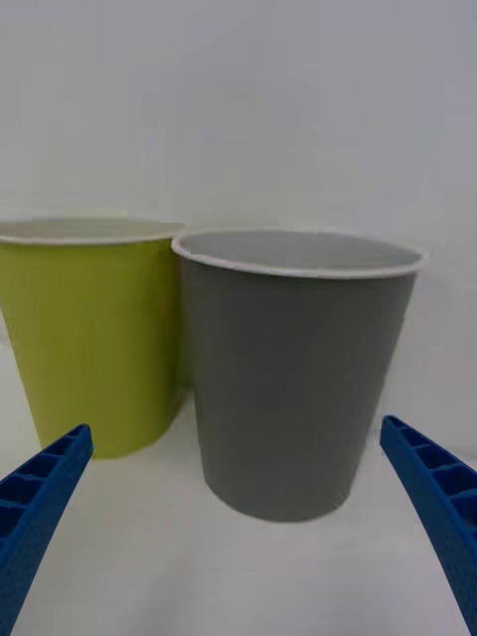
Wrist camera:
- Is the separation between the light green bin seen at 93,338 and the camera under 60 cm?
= yes
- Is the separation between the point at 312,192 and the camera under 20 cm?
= no
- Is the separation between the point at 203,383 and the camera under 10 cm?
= no
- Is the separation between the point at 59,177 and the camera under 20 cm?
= no
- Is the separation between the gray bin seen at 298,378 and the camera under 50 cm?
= yes
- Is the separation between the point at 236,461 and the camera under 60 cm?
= yes
